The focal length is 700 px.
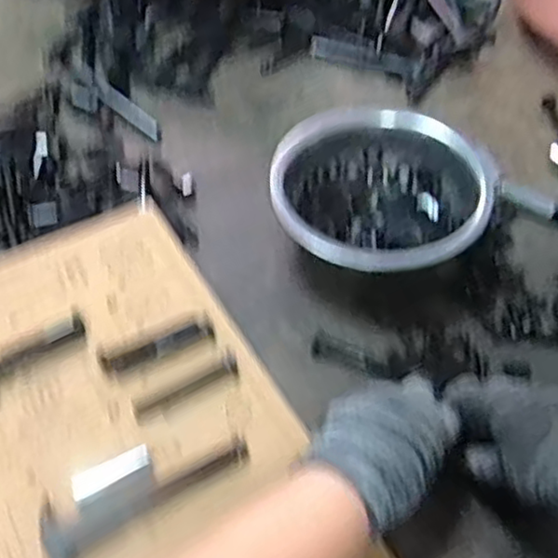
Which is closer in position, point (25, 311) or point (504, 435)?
point (504, 435)

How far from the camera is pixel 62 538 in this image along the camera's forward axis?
0.41m

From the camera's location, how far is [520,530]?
1.561ft

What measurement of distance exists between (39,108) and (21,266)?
7.23 inches

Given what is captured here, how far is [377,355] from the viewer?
536 mm

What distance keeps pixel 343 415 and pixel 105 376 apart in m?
0.17

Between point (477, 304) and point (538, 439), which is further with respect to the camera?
point (477, 304)

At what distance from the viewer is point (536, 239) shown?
624 millimetres

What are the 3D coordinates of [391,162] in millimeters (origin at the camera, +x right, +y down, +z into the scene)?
(104, -109, 647)

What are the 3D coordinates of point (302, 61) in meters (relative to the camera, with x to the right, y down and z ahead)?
(0.026, -0.247, 0.782)

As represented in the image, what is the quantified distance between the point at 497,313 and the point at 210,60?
424mm

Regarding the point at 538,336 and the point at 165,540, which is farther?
the point at 538,336

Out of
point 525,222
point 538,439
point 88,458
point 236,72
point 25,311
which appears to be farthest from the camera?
point 236,72

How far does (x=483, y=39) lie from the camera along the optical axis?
2.715 ft

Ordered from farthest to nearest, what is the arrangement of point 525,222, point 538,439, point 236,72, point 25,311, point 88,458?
point 236,72
point 525,222
point 25,311
point 88,458
point 538,439

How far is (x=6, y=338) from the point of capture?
0.50 meters

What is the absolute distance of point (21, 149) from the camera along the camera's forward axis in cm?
60.3

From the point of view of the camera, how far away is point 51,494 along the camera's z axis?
429 millimetres

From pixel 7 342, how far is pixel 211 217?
0.691 feet

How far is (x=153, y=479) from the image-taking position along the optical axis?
441mm

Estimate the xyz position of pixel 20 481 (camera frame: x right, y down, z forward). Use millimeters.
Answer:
(-163, 126, 440)

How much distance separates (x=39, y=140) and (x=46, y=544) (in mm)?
362

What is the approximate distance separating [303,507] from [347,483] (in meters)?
0.03
